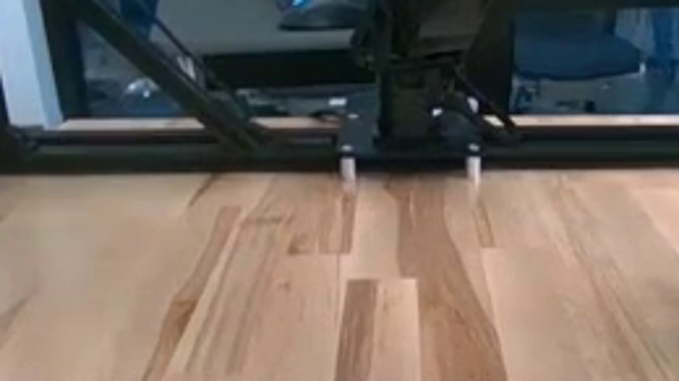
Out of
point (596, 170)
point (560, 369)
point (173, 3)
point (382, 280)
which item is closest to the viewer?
point (560, 369)

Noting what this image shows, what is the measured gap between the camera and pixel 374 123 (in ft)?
2.596

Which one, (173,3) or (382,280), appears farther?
(173,3)

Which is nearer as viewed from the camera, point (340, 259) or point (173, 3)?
point (340, 259)

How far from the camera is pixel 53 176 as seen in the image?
773mm

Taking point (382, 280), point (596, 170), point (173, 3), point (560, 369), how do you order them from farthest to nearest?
point (173, 3) → point (596, 170) → point (382, 280) → point (560, 369)

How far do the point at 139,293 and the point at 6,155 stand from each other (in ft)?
0.999

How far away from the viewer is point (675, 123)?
0.809 metres

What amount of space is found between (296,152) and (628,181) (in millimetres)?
287

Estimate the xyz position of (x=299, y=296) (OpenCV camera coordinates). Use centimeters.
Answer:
(-2.4, 6.5, 52.2)

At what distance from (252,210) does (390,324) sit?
0.223m

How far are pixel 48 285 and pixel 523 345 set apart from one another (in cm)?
30.2

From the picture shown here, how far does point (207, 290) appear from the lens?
0.536 meters

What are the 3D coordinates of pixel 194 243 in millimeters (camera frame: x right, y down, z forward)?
(-100, 39, 613)

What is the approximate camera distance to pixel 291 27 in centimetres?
106.8

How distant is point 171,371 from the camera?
44.3 centimetres

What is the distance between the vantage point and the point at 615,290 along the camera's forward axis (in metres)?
0.508

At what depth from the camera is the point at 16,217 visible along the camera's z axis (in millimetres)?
674

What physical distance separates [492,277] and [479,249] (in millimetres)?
50

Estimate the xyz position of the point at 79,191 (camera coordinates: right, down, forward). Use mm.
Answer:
(-211, 4, 731)

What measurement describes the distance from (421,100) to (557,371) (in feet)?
1.142

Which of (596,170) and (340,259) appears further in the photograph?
(596,170)

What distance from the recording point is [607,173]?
72.8 centimetres
